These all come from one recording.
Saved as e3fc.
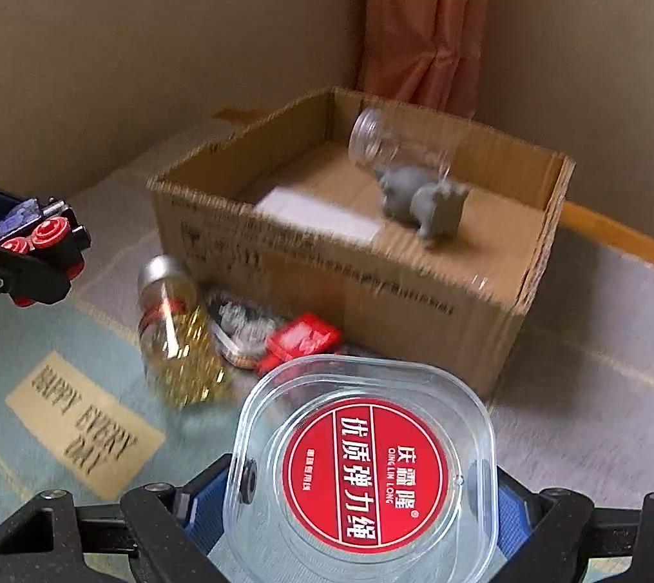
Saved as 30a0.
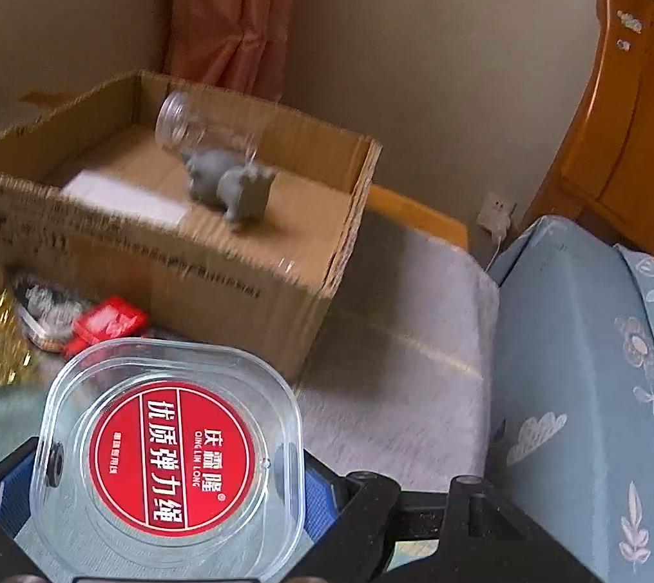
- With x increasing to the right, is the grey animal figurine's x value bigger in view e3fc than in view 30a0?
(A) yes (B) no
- (A) yes
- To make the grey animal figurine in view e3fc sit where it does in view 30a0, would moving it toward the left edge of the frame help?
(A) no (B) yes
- (B) yes
